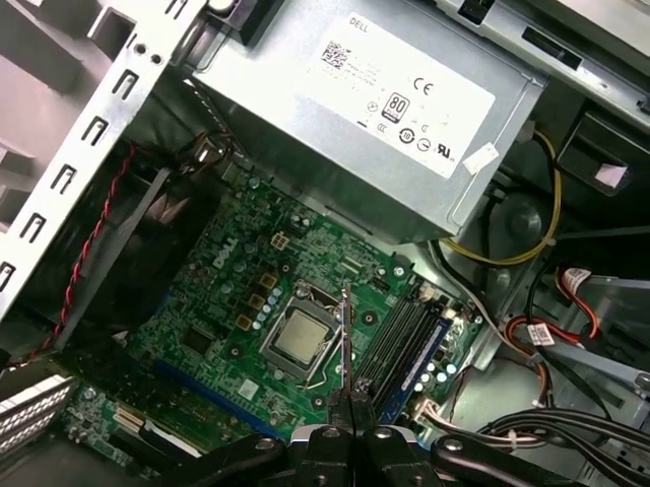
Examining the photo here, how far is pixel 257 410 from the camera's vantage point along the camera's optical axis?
30.8 centimetres

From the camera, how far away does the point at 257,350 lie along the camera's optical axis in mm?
308

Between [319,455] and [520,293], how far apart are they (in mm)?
269

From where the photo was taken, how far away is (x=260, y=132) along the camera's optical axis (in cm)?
19.9

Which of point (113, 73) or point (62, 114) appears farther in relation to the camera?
point (62, 114)

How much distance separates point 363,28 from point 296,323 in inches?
8.06

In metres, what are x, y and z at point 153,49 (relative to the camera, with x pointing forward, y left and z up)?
(0.158, 0.068, 0.079)

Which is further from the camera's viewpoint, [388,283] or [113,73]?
[388,283]

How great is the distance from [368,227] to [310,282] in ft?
0.20

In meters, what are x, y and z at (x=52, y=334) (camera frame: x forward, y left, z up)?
(0.170, 0.117, -0.037)

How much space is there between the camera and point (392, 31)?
17.4cm

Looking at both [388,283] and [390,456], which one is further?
[388,283]

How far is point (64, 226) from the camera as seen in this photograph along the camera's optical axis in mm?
158

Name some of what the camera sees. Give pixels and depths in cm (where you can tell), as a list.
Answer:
- ram (347, 340)
- processor (302, 338): 30.5 cm

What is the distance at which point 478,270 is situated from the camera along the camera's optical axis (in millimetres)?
325

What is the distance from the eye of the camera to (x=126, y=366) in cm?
27.3

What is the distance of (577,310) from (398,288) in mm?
146

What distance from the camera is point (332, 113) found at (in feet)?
0.57
